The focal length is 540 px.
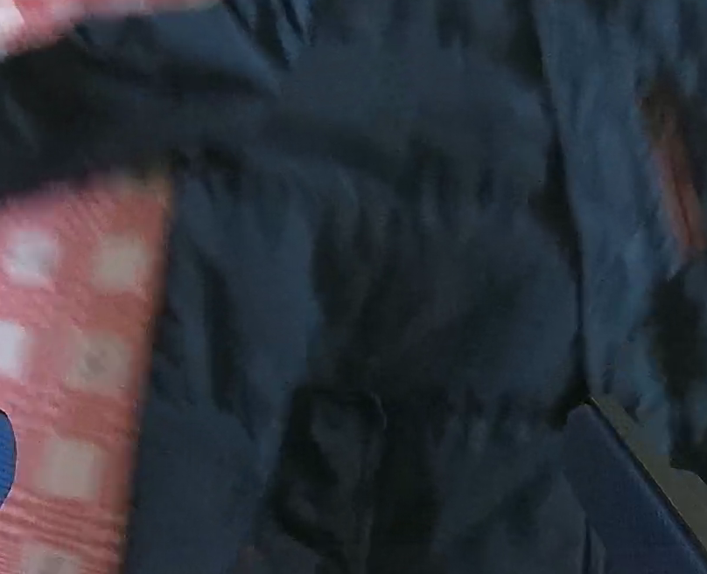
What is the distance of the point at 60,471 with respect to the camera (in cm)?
32.7

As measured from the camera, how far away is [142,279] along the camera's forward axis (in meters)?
0.383

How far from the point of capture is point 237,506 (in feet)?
1.002

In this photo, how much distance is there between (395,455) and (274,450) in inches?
2.79

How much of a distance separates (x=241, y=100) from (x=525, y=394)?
304 millimetres

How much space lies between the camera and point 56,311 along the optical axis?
0.373 m

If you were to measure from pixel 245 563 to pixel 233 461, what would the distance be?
6.3 cm

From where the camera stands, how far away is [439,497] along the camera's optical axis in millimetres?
302

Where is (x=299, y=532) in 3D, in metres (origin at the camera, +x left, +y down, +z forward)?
(0.027, 0.144, 0.301)

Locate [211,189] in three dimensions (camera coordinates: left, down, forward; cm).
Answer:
(10.3, -7.0, 38.9)

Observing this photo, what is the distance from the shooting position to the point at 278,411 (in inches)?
13.02

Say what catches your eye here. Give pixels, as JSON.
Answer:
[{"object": "large navy padded jacket", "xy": [424, 229]}]

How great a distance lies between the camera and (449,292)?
35.5 cm

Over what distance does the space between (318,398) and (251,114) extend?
0.226 meters

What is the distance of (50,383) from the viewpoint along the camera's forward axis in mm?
350
